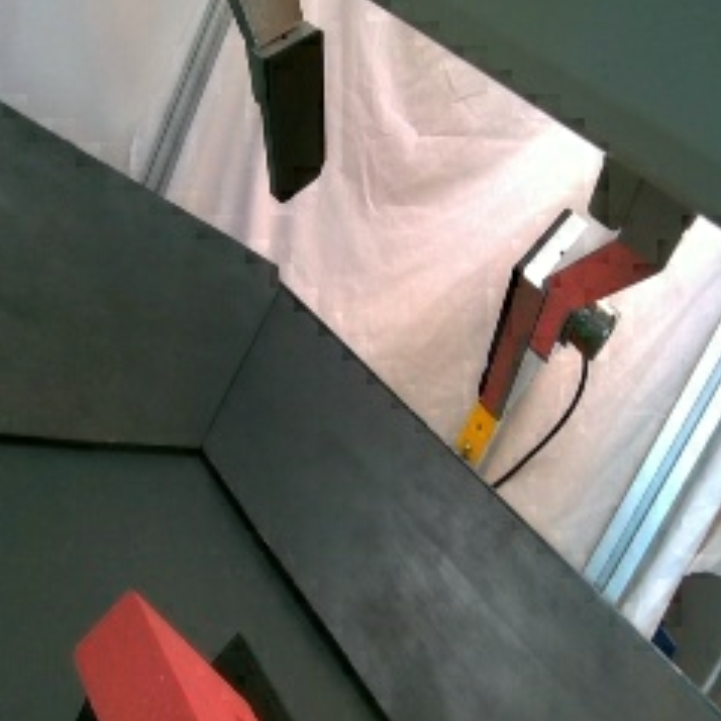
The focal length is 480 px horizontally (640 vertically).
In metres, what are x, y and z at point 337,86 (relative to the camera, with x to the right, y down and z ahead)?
(-0.039, -0.356, 0.820)

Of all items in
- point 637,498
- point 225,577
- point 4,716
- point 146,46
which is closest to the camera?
point 4,716

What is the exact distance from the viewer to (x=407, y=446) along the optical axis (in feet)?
1.727

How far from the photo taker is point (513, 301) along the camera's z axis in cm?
11.0

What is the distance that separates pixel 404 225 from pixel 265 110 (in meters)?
0.603

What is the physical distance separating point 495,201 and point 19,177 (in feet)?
1.779

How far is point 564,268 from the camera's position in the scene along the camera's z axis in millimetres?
98

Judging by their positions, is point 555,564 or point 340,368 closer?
point 555,564

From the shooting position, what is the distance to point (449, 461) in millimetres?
517

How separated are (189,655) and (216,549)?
236mm

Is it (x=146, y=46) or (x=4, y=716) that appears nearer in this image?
(x=4, y=716)

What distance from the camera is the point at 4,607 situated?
270 mm

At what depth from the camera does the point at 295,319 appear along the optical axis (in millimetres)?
630

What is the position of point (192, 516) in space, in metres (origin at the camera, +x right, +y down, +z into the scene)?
(-0.156, 0.109, 0.438)

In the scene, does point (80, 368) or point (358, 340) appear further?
point (358, 340)

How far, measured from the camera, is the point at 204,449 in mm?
518

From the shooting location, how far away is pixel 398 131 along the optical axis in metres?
0.753

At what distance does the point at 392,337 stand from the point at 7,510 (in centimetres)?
46.7

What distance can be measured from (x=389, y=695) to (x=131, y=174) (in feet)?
2.983

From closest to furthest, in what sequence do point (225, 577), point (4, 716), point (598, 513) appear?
point (4, 716) < point (225, 577) < point (598, 513)

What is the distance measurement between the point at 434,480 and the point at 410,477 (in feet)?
0.084

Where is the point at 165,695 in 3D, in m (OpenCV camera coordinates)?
(-0.063, 0.082, 0.152)

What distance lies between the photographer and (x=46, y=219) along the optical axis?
0.402 m
